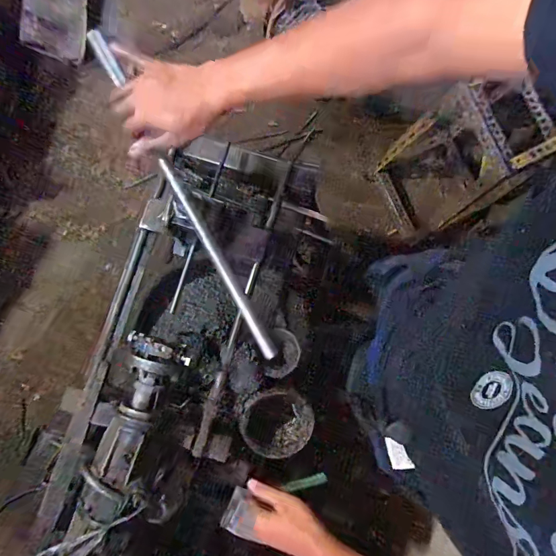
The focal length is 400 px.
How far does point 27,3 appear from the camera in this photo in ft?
4.222

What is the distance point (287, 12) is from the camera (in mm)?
1268

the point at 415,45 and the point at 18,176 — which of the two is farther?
the point at 18,176

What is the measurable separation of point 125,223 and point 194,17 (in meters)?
0.883

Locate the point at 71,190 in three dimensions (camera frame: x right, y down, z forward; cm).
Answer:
(-71.1, -30.2, 136.2)

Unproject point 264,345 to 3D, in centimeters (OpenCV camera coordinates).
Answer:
(-1.6, 8.0, 47.0)

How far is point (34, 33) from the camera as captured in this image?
1251 mm

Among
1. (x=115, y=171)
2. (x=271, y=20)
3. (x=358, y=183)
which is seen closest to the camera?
(x=358, y=183)

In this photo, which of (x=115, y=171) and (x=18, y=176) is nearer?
(x=18, y=176)

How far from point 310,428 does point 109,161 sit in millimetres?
1190

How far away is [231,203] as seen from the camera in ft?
2.438

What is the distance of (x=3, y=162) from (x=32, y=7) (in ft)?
1.749

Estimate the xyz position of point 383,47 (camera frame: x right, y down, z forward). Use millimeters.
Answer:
(85, -186, 319)

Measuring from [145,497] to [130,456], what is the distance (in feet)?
0.202

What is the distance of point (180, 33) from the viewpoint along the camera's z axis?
146.2 centimetres

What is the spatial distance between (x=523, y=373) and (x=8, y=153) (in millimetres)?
1541

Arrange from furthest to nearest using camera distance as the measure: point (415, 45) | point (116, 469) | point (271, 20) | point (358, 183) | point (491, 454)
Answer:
point (271, 20) > point (358, 183) > point (116, 469) > point (415, 45) > point (491, 454)

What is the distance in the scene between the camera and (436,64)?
1.038ft

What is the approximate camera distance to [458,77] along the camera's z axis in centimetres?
31.7

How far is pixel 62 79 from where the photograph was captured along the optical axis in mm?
1343

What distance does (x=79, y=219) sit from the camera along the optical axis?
1.372 m

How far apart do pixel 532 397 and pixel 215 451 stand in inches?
21.28

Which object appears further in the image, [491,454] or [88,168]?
[88,168]
